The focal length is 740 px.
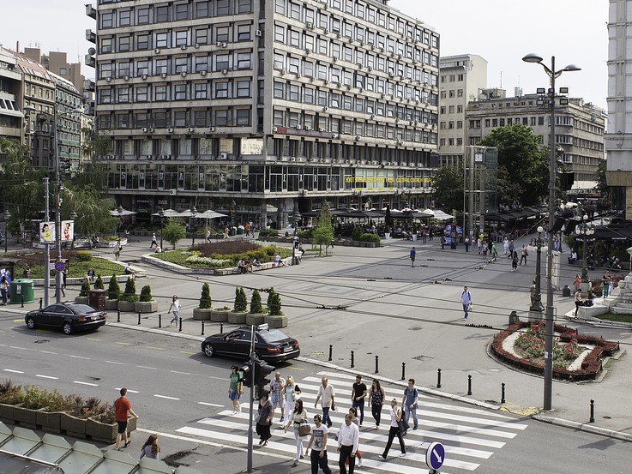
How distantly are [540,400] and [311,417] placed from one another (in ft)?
23.1

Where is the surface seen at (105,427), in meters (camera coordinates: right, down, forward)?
(-4.92, 4.48, 18.42)

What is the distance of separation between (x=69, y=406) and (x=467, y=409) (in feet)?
35.3

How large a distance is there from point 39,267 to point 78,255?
5.05m

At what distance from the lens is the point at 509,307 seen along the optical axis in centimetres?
3762

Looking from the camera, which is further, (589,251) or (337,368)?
(589,251)

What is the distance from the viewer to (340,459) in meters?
16.6

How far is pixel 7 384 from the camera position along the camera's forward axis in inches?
825

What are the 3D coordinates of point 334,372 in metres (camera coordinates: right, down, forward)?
(0.66, 4.67, 25.88)

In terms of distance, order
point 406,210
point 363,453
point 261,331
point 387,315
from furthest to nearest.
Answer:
1. point 406,210
2. point 387,315
3. point 261,331
4. point 363,453

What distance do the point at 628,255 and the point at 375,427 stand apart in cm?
3704

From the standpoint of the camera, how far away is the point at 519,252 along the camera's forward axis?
62.6 metres

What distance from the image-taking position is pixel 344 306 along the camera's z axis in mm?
38093

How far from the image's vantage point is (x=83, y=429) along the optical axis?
18.8m

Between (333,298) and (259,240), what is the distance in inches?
1175

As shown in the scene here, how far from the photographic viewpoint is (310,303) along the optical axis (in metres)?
39.0

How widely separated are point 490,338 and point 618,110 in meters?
38.8

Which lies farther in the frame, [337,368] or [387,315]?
[387,315]

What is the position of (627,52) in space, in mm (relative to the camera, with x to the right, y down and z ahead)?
(26608, -15774, 60023)

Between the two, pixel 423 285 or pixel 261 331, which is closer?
pixel 261 331

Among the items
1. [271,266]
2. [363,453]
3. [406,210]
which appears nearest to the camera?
[363,453]

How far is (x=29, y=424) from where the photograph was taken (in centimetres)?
1947

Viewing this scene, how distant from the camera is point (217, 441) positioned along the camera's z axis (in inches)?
749
